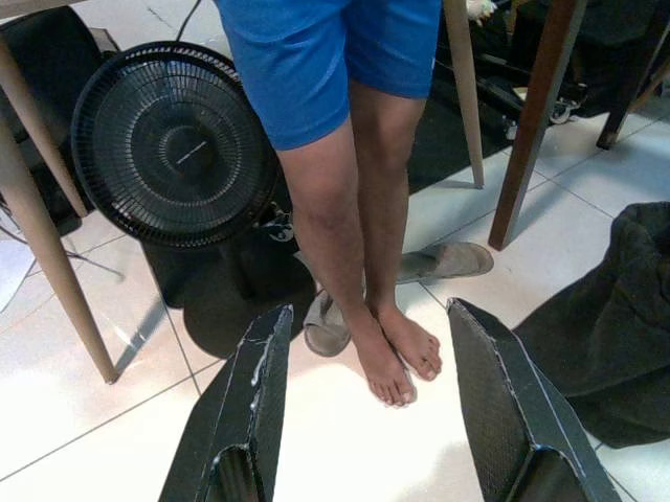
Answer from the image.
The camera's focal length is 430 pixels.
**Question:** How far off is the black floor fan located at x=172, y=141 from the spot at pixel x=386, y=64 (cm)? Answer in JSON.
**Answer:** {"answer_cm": 34.3}

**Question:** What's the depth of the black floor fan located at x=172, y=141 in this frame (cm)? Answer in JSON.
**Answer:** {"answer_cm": 65.7}

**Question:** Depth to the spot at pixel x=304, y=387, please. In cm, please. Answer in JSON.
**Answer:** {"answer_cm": 84.6}

